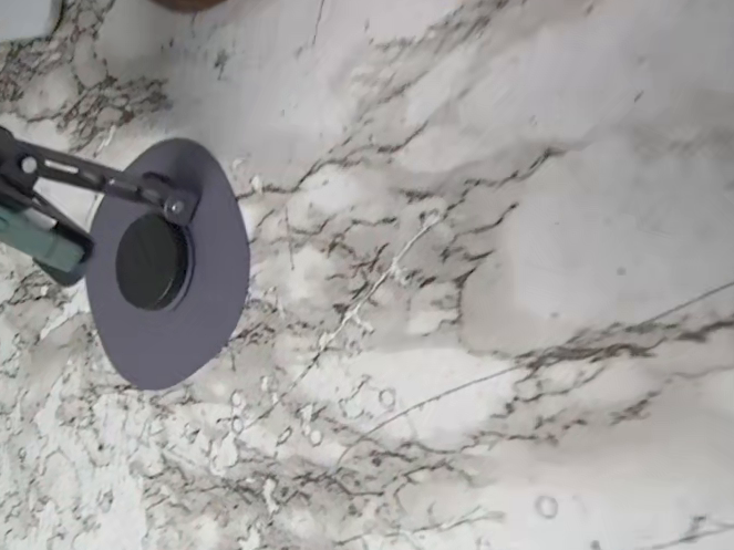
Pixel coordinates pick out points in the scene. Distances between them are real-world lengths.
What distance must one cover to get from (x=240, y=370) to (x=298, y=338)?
2.6 cm

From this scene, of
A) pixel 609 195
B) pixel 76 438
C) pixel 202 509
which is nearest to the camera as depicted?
pixel 609 195

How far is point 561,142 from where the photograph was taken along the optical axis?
196 millimetres

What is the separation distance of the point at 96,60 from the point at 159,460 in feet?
0.503

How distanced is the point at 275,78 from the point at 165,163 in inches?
2.21

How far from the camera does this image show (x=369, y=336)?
223mm

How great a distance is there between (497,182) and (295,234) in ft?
0.232

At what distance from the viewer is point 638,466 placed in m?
0.179

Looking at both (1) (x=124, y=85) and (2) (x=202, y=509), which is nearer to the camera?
(2) (x=202, y=509)

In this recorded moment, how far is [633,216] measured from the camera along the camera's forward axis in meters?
0.185

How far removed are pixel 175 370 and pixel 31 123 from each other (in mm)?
136

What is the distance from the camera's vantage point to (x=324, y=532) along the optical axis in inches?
8.92

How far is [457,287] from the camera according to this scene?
0.686 feet

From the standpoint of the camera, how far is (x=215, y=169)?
263 mm

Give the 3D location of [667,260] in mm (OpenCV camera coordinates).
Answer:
(72, -3, 179)

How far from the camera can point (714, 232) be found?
174mm

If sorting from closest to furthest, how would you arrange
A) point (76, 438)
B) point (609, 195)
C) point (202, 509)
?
point (609, 195) → point (202, 509) → point (76, 438)

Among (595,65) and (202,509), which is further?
(202,509)

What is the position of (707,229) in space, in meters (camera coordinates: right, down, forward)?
(0.079, -0.010, 0.175)

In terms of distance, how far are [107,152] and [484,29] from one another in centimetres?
16.2

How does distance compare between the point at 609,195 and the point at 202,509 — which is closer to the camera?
the point at 609,195

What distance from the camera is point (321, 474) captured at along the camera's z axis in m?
0.229

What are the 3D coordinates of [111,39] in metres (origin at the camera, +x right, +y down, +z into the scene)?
(-0.103, -0.088, 0.300)
